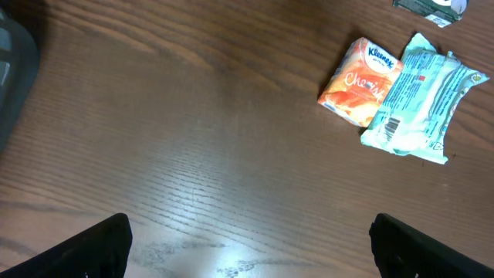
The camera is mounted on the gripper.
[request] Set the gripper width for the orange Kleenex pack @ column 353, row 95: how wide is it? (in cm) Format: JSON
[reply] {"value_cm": 5.4}
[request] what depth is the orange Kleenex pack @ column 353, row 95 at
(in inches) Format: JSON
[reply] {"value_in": 9.6}
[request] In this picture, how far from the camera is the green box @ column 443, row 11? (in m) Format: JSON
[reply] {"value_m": 0.248}
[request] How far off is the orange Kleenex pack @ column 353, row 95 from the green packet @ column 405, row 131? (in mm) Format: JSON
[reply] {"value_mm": 65}
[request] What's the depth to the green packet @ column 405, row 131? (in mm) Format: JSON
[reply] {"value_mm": 248}
